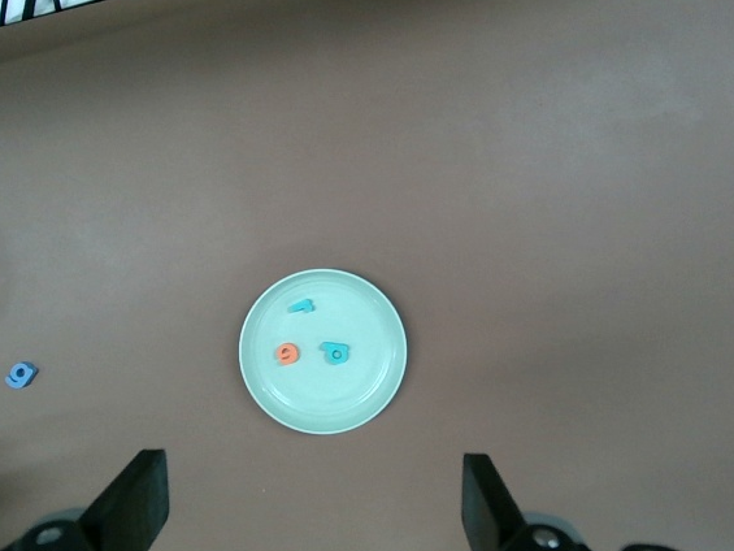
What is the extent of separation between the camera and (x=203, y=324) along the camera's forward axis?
2.006 feet

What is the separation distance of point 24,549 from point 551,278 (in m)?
0.614

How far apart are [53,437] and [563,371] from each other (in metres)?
0.644

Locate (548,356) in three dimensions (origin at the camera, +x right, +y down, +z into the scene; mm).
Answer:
(229, 102, 637)

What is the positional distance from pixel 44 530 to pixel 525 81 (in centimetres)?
64.8

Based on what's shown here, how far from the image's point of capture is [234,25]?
59.7 centimetres

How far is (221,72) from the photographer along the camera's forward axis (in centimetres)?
59.9

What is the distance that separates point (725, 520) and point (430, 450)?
1.310 ft

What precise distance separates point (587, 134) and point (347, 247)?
0.328 meters

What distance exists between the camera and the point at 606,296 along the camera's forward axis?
63.7cm

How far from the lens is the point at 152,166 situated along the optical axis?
0.600 meters

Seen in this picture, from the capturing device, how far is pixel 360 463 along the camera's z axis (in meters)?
0.630

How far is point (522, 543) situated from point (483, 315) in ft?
1.767

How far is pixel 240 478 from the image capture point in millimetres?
623

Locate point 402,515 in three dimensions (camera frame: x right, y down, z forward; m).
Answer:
(0.045, 0.306, 0.636)

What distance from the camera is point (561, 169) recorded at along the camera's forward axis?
62.7 cm

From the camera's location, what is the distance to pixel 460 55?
0.613m

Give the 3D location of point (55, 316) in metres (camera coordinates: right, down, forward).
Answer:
(-0.382, 0.050, 0.601)

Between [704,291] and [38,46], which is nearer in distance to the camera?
[38,46]
